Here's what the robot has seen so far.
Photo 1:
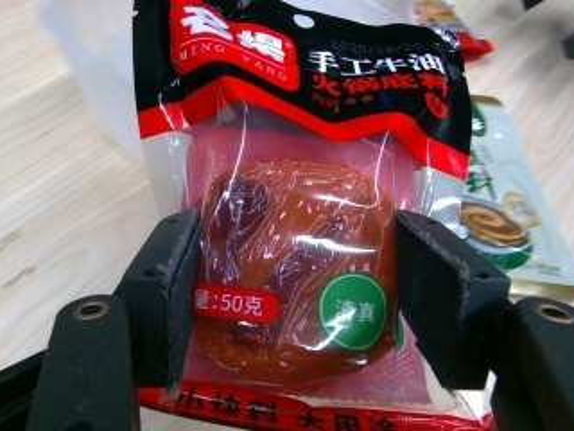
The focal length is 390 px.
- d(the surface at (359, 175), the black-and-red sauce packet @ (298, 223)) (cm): 2.1
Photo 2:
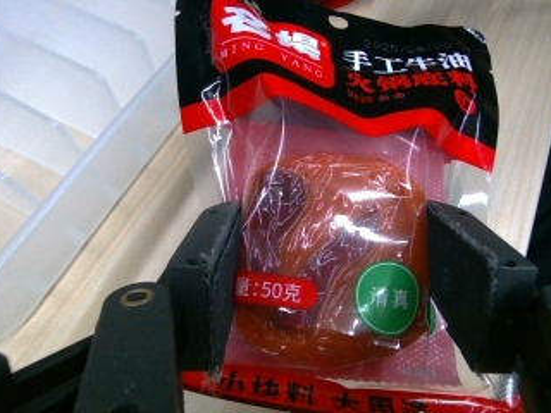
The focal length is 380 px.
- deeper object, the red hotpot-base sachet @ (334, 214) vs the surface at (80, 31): surface at (80, 31)
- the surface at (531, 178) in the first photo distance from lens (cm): 30.3
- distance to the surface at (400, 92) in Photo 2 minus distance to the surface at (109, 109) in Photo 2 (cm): -11.8
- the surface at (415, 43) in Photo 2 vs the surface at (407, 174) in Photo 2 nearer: surface at (407, 174) in Photo 2
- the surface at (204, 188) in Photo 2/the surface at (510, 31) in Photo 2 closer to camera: surface at (204, 188) in Photo 2
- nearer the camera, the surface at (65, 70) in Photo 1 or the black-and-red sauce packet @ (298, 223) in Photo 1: black-and-red sauce packet @ (298, 223) in Photo 1
